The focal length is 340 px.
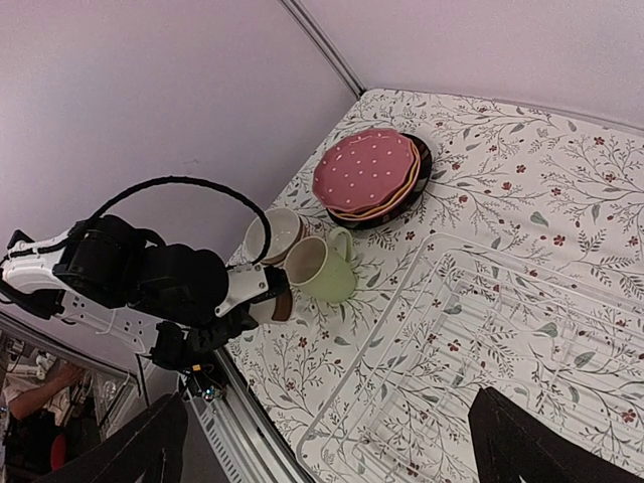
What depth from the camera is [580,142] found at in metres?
0.421

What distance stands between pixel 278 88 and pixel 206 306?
0.645 meters

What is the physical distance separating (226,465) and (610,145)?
82.8 centimetres

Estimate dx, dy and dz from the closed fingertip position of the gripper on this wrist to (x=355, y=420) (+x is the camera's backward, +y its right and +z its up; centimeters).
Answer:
(-33.7, 4.4, -19.8)

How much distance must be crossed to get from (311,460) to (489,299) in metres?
0.339

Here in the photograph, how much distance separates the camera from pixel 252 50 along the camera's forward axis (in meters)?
0.708

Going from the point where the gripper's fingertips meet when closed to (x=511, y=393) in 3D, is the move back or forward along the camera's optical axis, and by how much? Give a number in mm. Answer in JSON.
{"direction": "forward", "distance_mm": 238}

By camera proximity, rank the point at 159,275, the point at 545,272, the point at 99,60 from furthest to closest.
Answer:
1. the point at 99,60
2. the point at 545,272
3. the point at 159,275

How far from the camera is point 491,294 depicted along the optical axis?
411 mm

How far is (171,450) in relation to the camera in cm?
8.1

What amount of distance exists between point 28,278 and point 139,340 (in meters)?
0.260

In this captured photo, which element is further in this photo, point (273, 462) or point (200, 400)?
point (200, 400)

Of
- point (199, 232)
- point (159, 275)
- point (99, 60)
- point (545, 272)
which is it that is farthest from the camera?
point (199, 232)

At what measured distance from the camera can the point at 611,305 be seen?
0.992 feet

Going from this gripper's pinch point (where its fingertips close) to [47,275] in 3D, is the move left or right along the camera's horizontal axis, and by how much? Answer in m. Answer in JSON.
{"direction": "left", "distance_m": 0.310}

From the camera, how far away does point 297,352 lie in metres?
0.552

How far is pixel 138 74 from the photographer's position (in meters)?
0.586

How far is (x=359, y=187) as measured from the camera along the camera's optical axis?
589mm

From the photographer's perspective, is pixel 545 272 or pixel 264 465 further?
pixel 264 465

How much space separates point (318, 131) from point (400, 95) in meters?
0.246

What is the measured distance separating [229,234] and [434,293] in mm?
550

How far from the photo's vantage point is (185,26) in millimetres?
601

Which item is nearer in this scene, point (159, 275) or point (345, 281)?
point (159, 275)

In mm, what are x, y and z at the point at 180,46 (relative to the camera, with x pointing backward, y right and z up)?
(-614, -307, 415)

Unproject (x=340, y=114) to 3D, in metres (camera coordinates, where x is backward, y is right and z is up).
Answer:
(-0.912, 0.048, 0.349)

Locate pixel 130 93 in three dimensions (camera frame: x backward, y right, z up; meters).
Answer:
(-0.591, -0.401, 0.305)

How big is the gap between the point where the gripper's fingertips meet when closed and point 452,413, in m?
0.349
